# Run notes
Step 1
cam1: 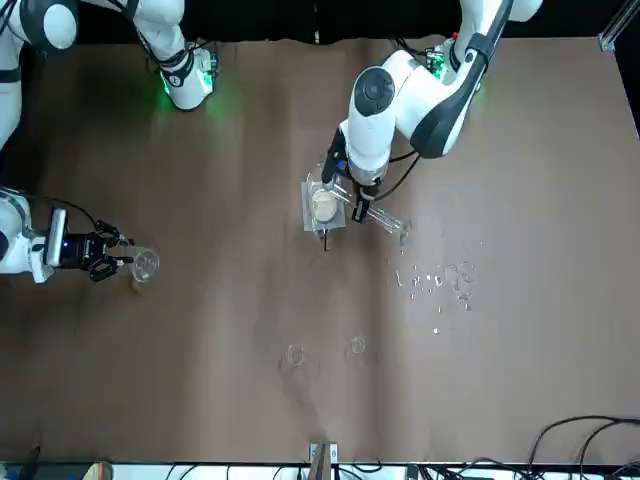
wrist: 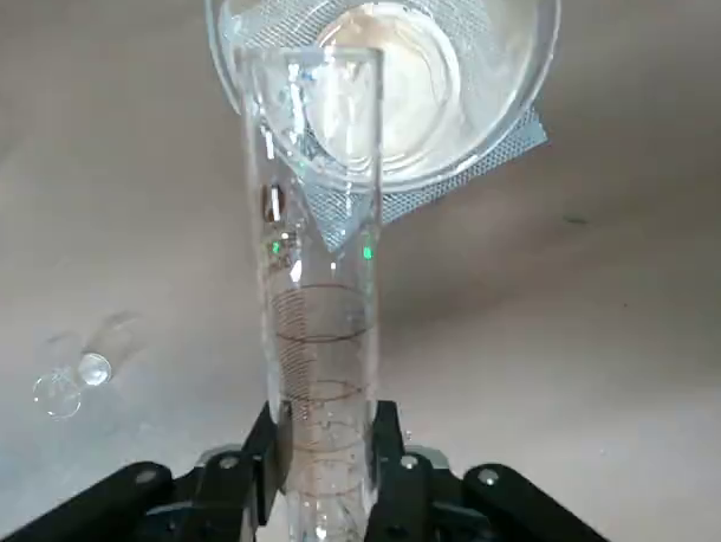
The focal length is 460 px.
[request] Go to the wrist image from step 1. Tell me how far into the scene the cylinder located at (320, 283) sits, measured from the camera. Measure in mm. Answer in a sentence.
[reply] The depth at the cylinder located at (320, 283) is 101 mm.
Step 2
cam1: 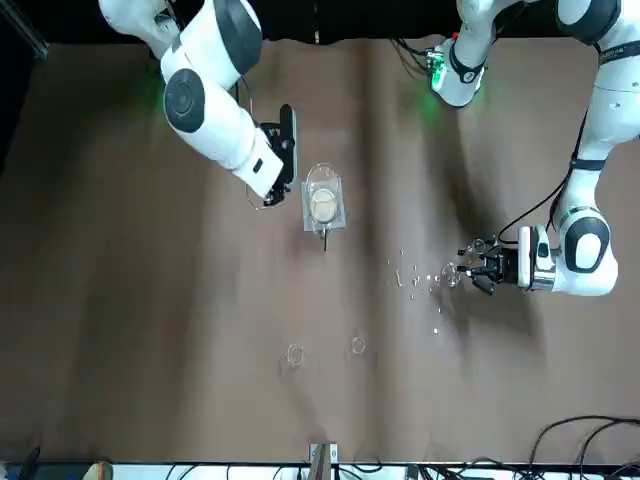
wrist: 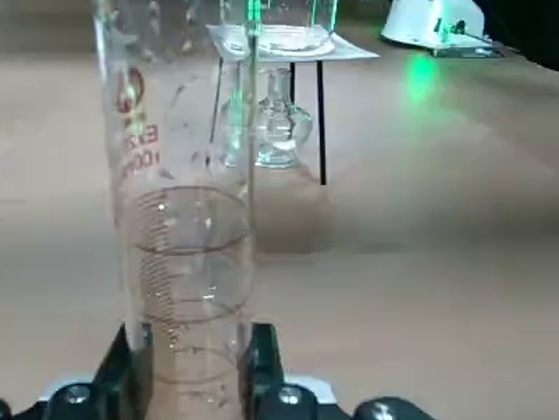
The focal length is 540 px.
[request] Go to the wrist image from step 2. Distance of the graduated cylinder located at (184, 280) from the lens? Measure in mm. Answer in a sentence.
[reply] The graduated cylinder located at (184, 280) appears at a camera distance of 112 mm.
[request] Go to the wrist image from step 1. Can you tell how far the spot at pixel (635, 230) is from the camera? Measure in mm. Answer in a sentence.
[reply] The spot at pixel (635, 230) appears at a camera distance of 376 mm.
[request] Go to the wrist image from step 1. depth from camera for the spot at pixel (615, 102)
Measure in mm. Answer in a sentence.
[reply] From where the picture was taken, the spot at pixel (615, 102) is about 356 mm away.
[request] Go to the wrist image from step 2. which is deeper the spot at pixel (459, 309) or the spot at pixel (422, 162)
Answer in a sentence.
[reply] Depth comparison of the spot at pixel (459, 309) and the spot at pixel (422, 162): the farther is the spot at pixel (422, 162).
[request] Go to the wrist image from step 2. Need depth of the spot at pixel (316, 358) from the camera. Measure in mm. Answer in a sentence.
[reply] The camera is separated from the spot at pixel (316, 358) by 346 mm.
